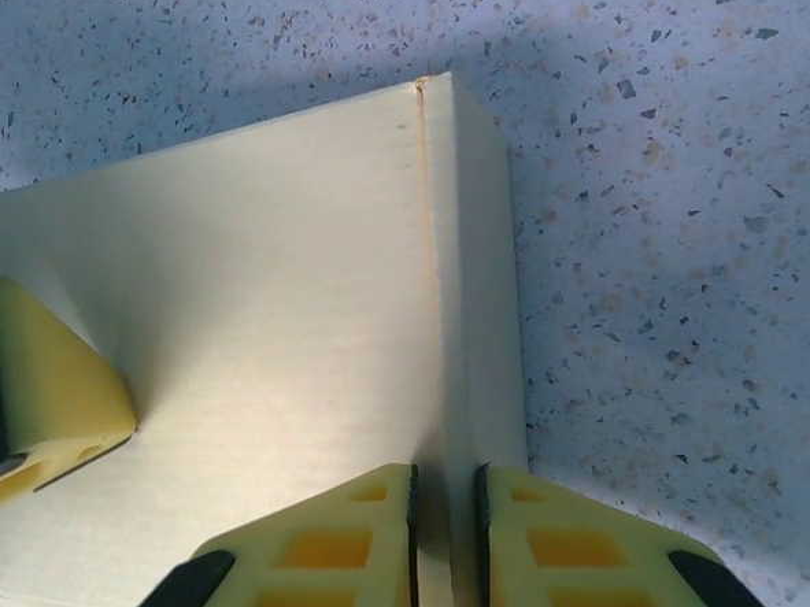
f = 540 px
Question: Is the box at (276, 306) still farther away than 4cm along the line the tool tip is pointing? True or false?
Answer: False

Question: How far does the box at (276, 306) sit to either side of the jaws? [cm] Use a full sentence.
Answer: Measured left/right from the fingertips, the box at (276, 306) sits 3.4cm left.

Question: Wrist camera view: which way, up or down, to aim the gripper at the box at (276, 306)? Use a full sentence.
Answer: In the wrist camera image, pointing straight at the box at (276, 306) requires the gripper to move up.

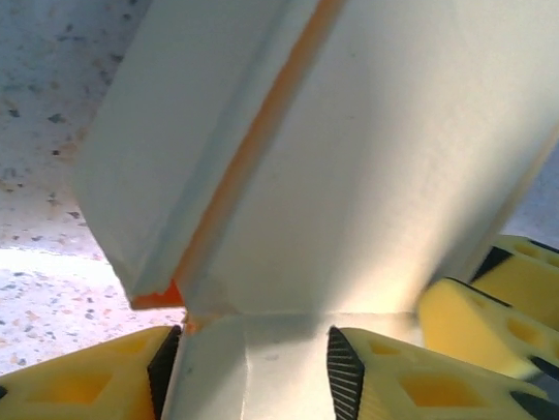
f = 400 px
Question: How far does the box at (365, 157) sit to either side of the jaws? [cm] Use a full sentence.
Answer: Measured left/right from the fingertips, the box at (365, 157) sits 2.5cm right.

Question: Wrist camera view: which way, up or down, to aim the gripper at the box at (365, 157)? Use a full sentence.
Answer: In the wrist camera image, pointing straight at the box at (365, 157) requires the gripper to move up.

